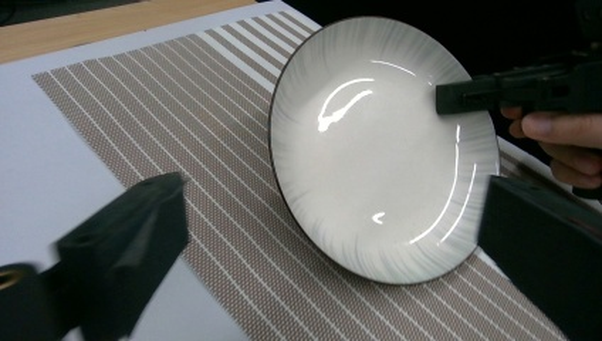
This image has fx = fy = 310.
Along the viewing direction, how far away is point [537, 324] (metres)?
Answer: 0.20 m
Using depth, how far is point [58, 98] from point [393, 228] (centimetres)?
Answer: 27 cm
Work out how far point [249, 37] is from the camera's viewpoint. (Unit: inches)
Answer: 14 in
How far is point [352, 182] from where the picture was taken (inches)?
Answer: 8 in
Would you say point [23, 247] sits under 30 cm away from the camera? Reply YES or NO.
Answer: YES
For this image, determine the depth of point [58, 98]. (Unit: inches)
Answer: 9 in
